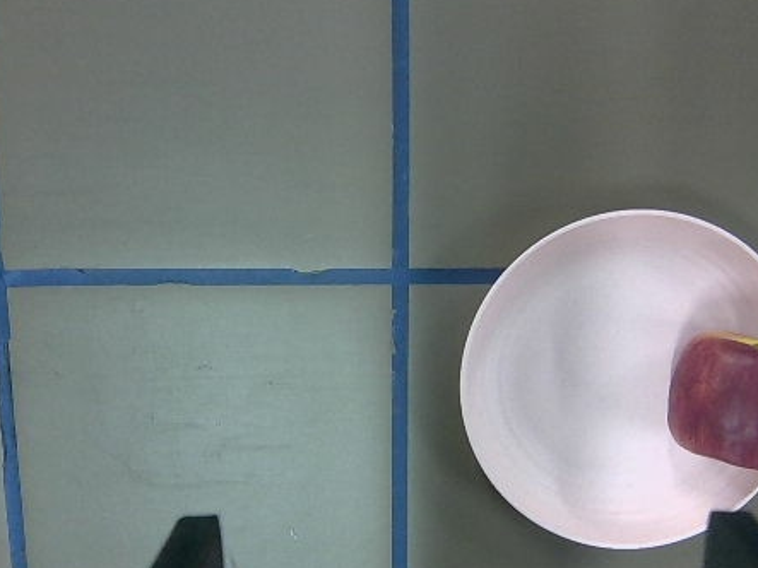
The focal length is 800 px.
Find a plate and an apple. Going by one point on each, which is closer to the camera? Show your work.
Plate: at (582, 327), depth ~ 46.9 cm
Apple: at (745, 394), depth ~ 40.6 cm
Depths: 40.6 < 46.9
Closer to the camera: apple
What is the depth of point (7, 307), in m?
0.472
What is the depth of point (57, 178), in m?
0.460
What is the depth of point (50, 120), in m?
0.455
